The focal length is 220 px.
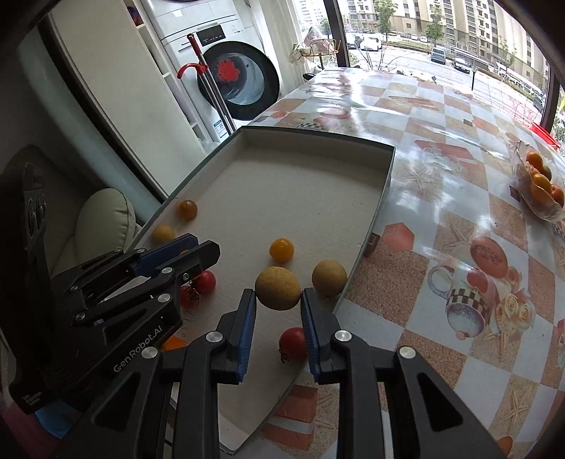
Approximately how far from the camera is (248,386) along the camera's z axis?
13.5cm

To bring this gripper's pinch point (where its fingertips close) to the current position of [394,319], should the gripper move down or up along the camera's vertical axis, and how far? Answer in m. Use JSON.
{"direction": "down", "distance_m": 0.022}

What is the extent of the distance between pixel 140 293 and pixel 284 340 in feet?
0.305

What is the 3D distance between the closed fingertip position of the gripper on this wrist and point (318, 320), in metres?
0.043

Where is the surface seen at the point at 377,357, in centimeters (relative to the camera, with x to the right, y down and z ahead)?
(3.8, 4.4, 6.7)

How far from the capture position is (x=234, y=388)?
0.135 metres

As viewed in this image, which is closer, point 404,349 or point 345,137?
point 404,349

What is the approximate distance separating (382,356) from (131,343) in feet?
0.346

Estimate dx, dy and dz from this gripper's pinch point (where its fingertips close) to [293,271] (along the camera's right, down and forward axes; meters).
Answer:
(0.013, -0.012, 0.048)

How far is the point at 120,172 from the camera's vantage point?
2.077 ft

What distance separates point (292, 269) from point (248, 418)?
12.7cm

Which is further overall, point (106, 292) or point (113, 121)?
point (113, 121)

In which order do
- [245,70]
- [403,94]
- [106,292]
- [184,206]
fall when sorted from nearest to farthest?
[106,292], [184,206], [403,94], [245,70]

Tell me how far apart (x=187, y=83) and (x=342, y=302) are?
4.246 feet

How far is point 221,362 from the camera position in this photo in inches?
2.72

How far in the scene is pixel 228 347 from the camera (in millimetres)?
75

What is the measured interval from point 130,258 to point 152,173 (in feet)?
2.447

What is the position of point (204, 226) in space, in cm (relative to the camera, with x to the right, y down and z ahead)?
(-8.0, -1.6, 23.0)

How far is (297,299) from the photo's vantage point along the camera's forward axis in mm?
118

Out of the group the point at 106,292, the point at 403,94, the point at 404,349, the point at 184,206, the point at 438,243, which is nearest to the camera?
the point at 404,349

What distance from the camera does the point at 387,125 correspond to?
0.856ft

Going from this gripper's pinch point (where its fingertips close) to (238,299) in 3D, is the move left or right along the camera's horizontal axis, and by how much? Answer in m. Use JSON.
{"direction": "left", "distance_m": 0.033}

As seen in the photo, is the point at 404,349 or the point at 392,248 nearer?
the point at 404,349

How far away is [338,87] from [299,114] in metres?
0.159

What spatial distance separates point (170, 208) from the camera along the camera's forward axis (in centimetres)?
23.2

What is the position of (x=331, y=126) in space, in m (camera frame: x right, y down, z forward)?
(0.081, -0.171, 0.285)

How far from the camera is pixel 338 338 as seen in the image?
77mm
